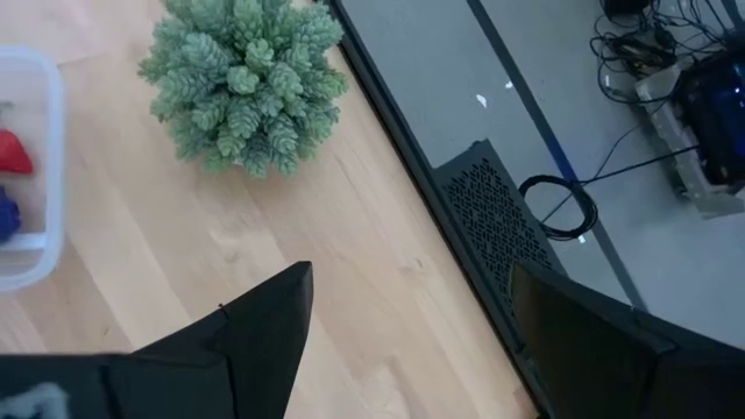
To get the pale-green spiky ball sliding toward the strawberry near column 14, row 157, which side of it do I hit, right or left, camera view?
Answer: right
Two claims: the pale-green spiky ball is to the left of the strawberry near column 14, row 157, or the pale-green spiky ball is to the right of the strawberry near column 14, row 157, from the camera's view. Which direction appears in the true claim: right or left?
Answer: right
